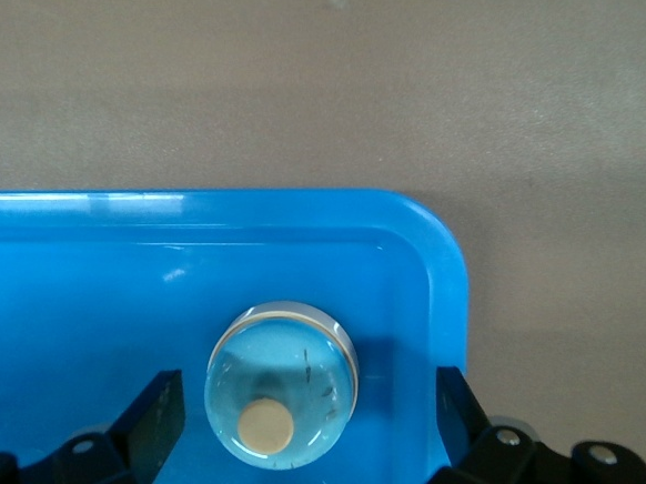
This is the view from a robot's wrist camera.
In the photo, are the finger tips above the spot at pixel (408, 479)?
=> yes
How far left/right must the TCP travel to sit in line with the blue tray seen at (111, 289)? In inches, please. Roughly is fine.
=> 4 in to the left
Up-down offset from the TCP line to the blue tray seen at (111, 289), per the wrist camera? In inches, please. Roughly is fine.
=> 1 in up
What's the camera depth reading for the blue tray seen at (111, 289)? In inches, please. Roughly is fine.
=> 8 in
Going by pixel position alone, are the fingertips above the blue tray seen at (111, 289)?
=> no
